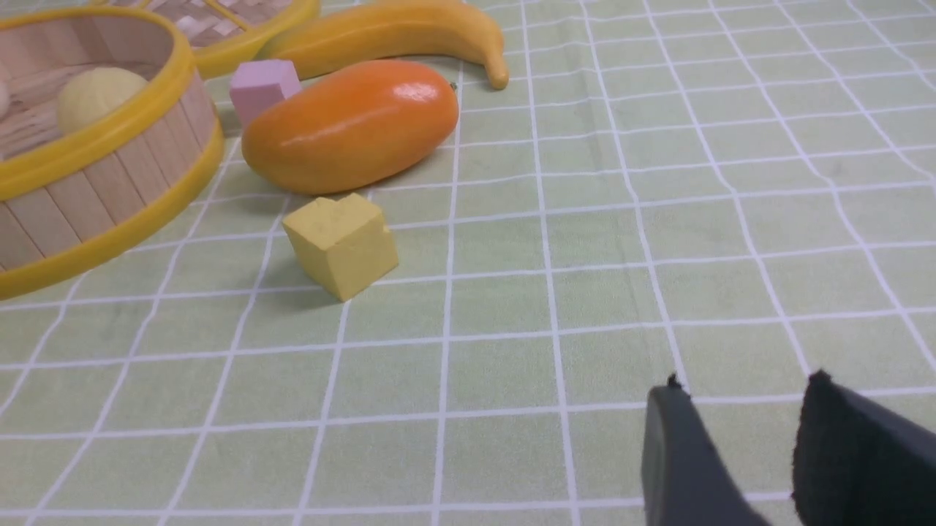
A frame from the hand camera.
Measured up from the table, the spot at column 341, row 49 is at 17 millimetres.
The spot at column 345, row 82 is 53 millimetres above the table.
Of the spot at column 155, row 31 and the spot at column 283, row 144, the spot at column 155, row 31 is higher.
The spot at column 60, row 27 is 57 millimetres above the table.
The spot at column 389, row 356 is 0 millimetres above the table.
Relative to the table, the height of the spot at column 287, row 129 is 42 millimetres.
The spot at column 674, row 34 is 0 millimetres above the table.
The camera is 226 millimetres above the table.
